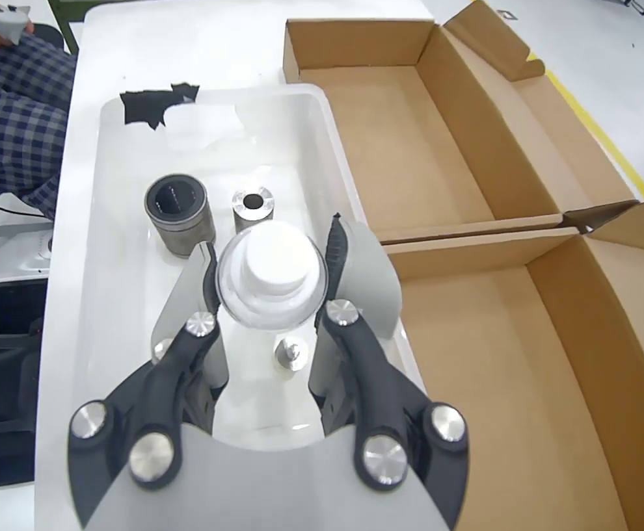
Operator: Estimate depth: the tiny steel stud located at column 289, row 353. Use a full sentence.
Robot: The tiny steel stud located at column 289, row 353 has a depth from the camera of 24.8 cm.
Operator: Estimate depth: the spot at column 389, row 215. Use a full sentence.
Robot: The spot at column 389, row 215 has a depth from the camera of 34.6 cm.
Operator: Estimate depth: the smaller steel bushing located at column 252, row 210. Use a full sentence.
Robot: The smaller steel bushing located at column 252, row 210 has a depth from the camera of 28.5 cm.
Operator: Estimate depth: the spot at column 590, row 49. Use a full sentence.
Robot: The spot at column 590, row 49 has a depth from the camera of 191.7 cm.
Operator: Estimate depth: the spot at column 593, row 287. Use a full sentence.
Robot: The spot at column 593, row 287 has a depth from the camera of 29.0 cm.
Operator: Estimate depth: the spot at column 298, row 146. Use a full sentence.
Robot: The spot at column 298, row 146 has a depth from the camera of 33.1 cm.
